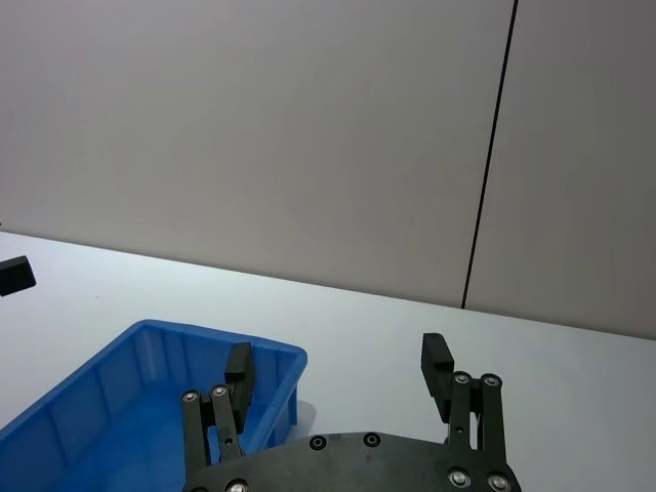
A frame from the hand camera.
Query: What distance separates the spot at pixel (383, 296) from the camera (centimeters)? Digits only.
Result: 60.3
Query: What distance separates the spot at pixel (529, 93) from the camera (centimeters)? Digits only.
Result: 46.1
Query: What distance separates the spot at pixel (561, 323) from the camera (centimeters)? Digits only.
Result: 55.1
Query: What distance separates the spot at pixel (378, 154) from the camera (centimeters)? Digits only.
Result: 53.9
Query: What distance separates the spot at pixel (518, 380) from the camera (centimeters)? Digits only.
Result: 44.6
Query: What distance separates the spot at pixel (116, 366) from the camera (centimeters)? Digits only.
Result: 37.3
